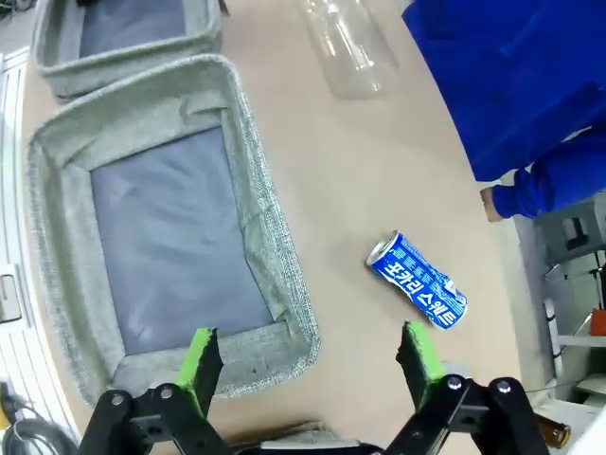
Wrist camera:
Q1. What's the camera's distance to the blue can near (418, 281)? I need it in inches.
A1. about 14.1 inches

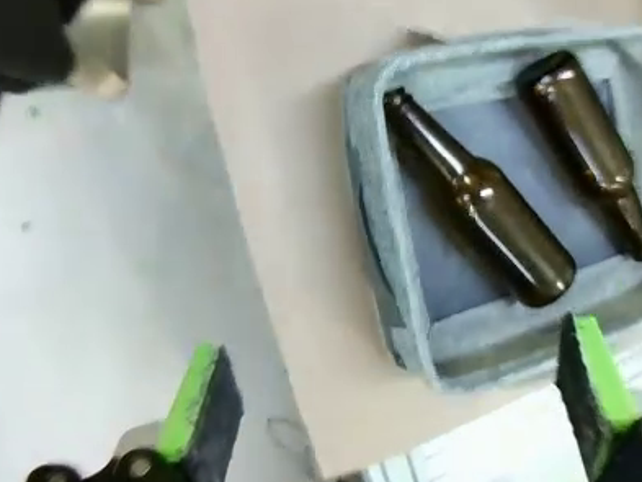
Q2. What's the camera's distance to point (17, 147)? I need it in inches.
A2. about 45.8 inches

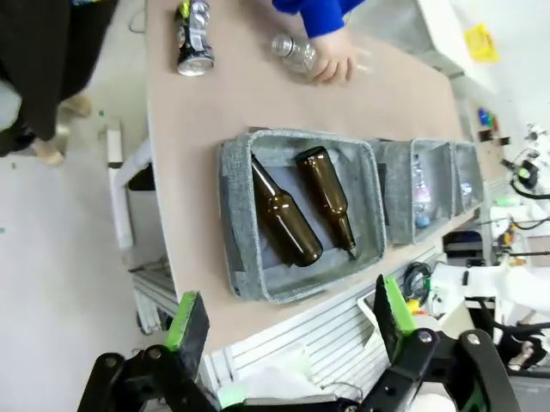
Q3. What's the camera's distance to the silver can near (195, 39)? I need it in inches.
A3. about 14.7 inches

